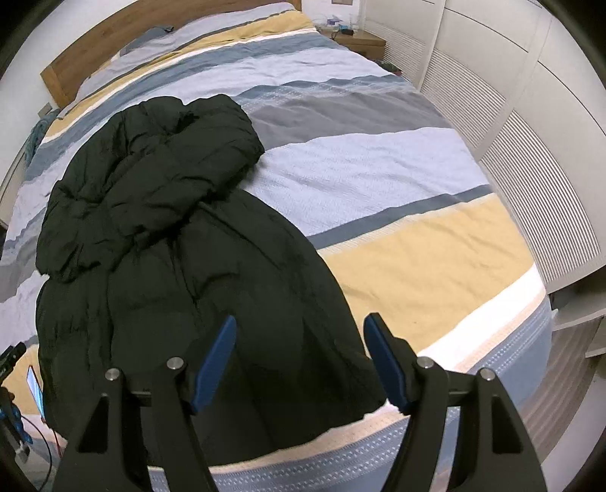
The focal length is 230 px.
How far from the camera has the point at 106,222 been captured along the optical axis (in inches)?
8.94

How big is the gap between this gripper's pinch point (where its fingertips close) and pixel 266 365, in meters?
0.095

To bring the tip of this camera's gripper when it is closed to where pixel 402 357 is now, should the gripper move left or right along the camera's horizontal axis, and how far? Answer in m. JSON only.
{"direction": "right", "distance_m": 0.038}

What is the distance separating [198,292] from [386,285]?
0.719 feet

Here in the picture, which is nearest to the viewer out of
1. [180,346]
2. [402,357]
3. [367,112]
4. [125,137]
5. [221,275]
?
[402,357]

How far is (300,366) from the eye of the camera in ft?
0.653

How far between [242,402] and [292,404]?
4.7 cm

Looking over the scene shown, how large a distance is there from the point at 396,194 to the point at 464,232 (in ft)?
0.434

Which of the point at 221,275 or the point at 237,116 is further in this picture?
the point at 237,116

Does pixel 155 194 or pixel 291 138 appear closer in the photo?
pixel 155 194

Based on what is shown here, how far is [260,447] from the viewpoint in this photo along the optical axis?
0.550ft

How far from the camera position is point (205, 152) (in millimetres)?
273

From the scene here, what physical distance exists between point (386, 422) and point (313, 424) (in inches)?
3.87

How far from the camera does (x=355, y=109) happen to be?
0.414 m

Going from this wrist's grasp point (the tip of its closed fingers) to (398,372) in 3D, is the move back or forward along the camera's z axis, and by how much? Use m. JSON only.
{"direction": "back", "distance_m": 0.059}

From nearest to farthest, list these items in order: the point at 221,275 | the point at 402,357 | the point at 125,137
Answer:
the point at 402,357, the point at 221,275, the point at 125,137

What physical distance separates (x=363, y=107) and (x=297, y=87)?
0.170 metres

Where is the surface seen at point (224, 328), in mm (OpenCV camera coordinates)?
(-34, 33, 98)

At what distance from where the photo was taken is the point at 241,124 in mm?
311

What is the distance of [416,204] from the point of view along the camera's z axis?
321mm

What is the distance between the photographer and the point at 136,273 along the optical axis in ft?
0.702

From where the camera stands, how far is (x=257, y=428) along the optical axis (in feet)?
0.569

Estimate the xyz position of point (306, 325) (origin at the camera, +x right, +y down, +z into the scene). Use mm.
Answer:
(7, 68, 224)

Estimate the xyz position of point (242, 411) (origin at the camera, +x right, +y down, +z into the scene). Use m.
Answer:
(-0.054, 0.146, 0.179)

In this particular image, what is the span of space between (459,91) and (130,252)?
4.565 feet

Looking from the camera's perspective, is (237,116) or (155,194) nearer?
(155,194)

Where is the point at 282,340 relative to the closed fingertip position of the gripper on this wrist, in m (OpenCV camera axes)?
(-0.017, 0.041, 0.075)
